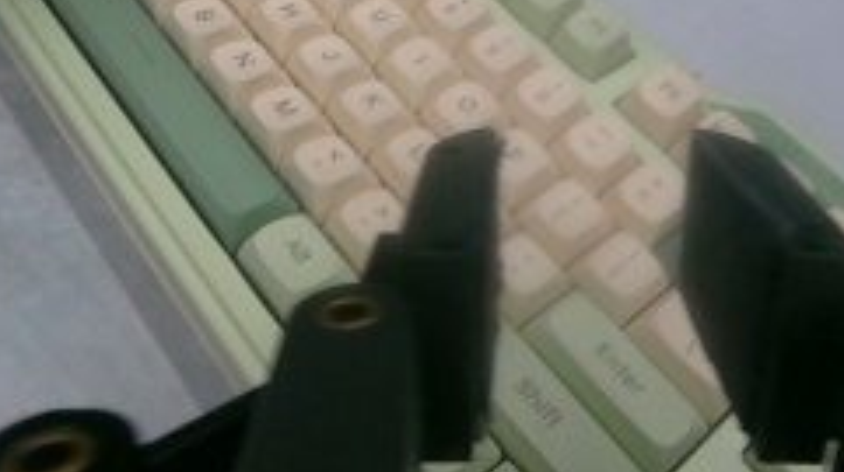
At its longest, the Enter key seen at <614, 358> measures roughly 3.9 centimeters.
The Enter key seen at <614, 358> is roughly 1.5 centimeters across.
The photo places the Enter key seen at <614, 358> at a depth of 16.0 centimeters.
